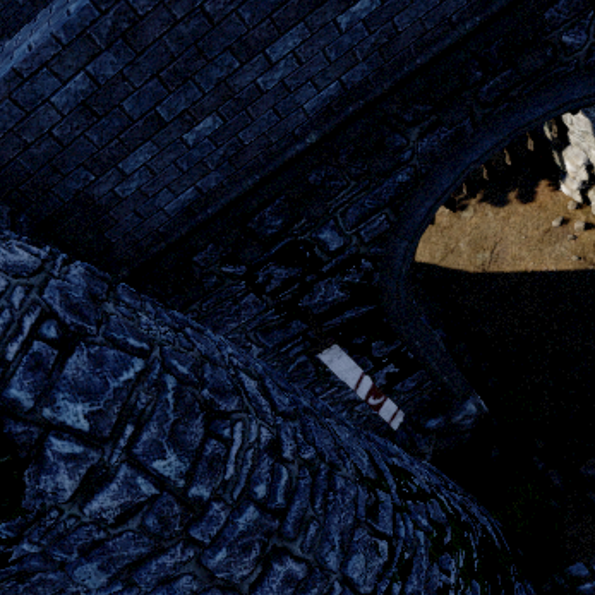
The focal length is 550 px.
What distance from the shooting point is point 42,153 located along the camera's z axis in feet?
16.4

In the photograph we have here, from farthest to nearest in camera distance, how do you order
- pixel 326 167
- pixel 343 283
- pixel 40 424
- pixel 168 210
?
pixel 343 283
pixel 326 167
pixel 168 210
pixel 40 424

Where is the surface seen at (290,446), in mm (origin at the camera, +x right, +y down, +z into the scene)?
(-120, 1466, 5879)

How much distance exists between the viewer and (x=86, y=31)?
436 cm

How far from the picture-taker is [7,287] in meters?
3.95

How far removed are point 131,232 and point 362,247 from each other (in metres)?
3.43

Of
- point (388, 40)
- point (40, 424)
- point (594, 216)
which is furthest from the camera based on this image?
point (594, 216)

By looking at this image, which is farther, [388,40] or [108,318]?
[388,40]

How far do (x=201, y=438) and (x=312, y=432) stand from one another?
203 cm

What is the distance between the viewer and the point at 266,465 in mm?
5473

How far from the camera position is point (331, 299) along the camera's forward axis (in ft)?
28.1

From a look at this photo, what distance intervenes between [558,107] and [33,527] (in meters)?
7.17

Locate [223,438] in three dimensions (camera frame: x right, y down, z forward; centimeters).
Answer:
(-69, 122, 505)

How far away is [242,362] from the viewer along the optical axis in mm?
6262

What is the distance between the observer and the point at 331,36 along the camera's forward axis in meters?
5.16

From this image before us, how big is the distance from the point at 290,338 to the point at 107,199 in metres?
4.18

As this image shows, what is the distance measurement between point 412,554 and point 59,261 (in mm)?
5249

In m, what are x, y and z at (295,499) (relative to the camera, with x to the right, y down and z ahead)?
(-0.07, 1.95, 5.83)

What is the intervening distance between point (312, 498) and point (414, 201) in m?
3.91

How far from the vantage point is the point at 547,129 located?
12913mm

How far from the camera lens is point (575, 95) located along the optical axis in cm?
699

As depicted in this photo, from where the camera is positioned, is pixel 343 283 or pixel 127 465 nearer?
pixel 127 465

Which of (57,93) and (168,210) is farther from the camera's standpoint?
(168,210)
